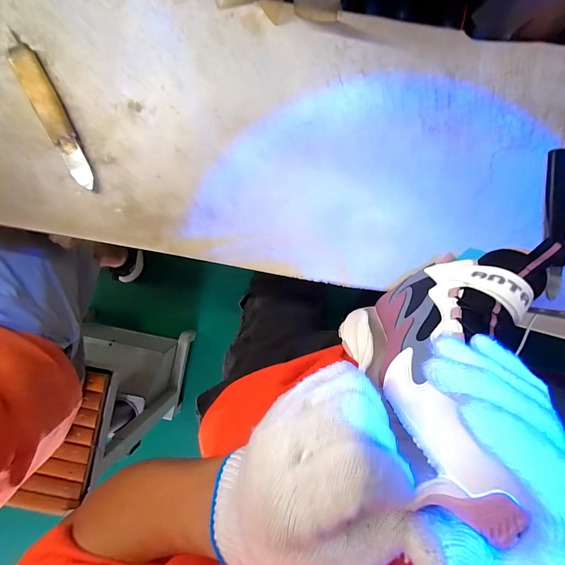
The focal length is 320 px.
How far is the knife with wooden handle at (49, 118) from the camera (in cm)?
35.3
